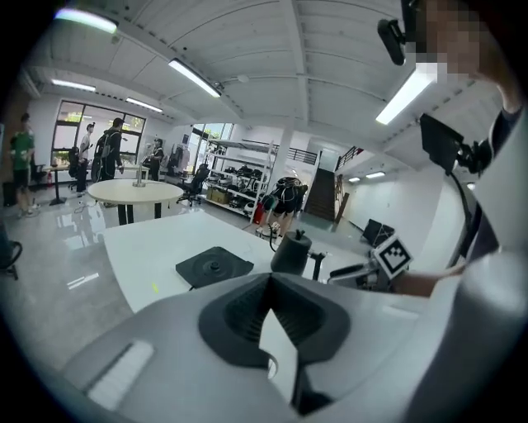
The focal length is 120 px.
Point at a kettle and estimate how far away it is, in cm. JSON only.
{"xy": [289, 253], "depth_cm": 40.3}
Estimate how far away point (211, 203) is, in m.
3.526
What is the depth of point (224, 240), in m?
0.566
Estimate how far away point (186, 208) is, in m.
2.661
